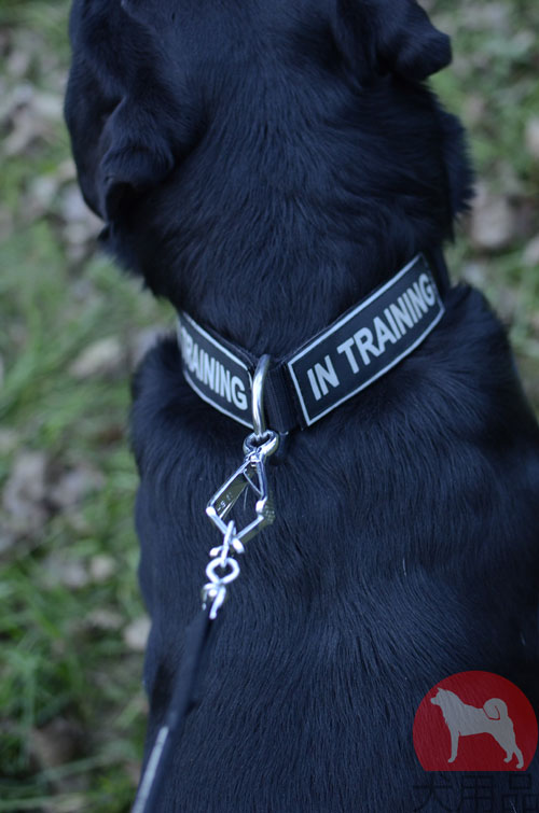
Estimate how far from the lens the metal d-ring at (260, 398) is. Use a full sentence.
The distance between the lens and the metal d-ring at (260, 398) is 28.2 in.

What's the overall length of the metal d-ring at (260, 398)? Use a full sentence.
Along its longest axis, the metal d-ring at (260, 398) measures 2.0 in.

